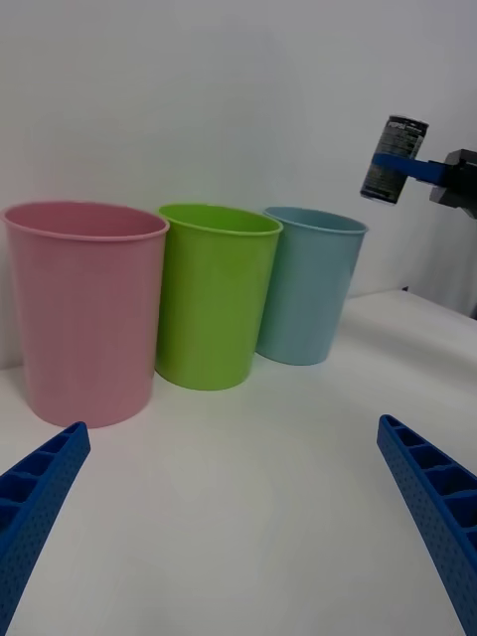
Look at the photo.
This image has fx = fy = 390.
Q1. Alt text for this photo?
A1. Three colourful bins stand in a row on a white surface while a gripper holds a dark can nearby.

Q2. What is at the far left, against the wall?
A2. It is a pink, open-topped bin.

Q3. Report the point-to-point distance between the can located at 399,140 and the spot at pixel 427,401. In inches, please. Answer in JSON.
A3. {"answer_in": 13.7}

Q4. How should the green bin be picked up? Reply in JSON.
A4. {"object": "green bin", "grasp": "pinch the rim", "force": "gentle", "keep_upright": true}

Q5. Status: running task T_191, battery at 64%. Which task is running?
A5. T_191

